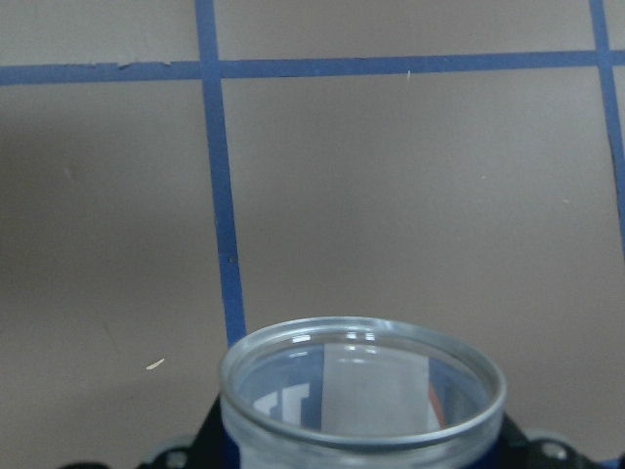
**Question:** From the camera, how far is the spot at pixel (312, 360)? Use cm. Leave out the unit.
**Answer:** 18.5

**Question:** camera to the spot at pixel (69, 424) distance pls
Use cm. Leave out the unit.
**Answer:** 21.7

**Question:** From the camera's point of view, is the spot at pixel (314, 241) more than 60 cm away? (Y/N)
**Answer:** N

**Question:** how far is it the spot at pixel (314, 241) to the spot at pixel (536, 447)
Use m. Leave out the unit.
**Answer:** 0.152

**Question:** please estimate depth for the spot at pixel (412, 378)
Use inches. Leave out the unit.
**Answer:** 7.2

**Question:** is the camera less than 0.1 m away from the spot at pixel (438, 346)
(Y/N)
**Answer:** N

